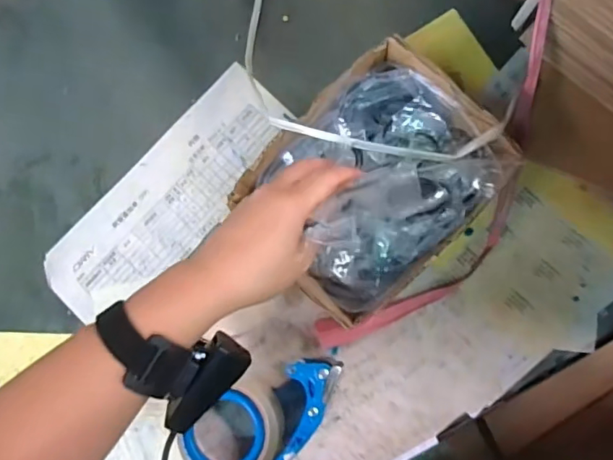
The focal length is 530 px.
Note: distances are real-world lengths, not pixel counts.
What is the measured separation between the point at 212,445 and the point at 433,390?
0.705 feet

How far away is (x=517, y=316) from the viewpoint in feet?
1.628

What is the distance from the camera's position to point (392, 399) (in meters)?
0.500

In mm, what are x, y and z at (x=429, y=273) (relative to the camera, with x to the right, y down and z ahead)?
(116, 41, 504)

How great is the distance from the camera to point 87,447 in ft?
1.059

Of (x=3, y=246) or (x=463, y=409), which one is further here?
(x=3, y=246)

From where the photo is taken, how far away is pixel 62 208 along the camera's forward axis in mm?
548

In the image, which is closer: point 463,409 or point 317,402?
point 317,402

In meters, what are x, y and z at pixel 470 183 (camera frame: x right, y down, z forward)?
(0.140, -0.040, 0.454)

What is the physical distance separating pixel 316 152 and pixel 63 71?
0.290 metres

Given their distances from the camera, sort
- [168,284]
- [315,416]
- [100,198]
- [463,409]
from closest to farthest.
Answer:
[168,284] < [315,416] < [463,409] < [100,198]

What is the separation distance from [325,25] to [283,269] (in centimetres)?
29.4

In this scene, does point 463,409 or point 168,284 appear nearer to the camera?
point 168,284

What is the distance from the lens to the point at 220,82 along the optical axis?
21.48 inches

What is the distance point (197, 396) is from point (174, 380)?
0.024 meters

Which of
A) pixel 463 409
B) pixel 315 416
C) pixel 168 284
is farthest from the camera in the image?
pixel 463 409

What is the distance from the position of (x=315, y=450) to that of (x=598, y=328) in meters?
0.286

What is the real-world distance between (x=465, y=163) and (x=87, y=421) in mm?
345

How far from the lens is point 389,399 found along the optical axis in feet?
1.641

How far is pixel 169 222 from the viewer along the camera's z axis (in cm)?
53.9

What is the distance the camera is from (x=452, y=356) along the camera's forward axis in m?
0.499

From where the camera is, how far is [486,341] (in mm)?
497

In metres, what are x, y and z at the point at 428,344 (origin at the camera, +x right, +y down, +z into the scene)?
(0.115, 0.108, 0.502)
